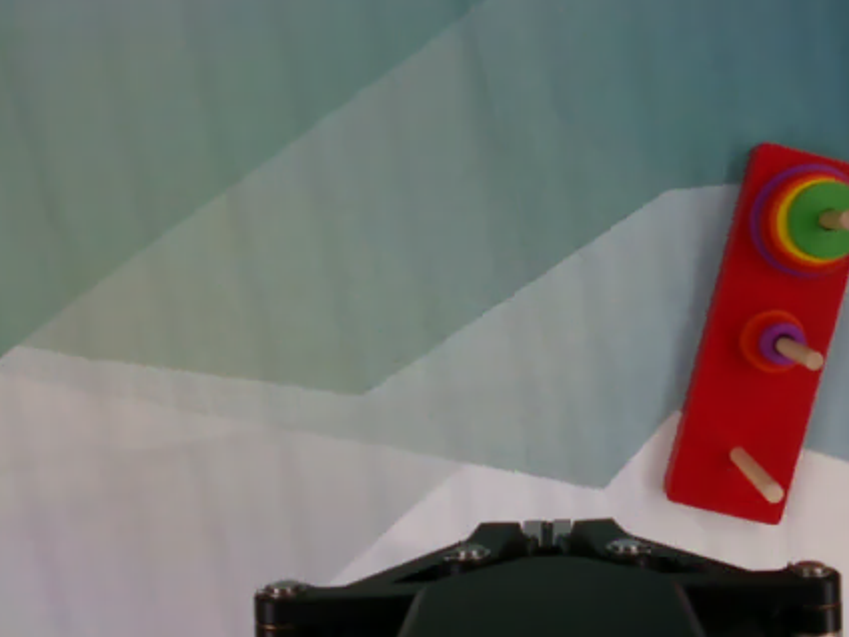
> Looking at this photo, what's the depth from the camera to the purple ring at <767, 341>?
~16.3 in
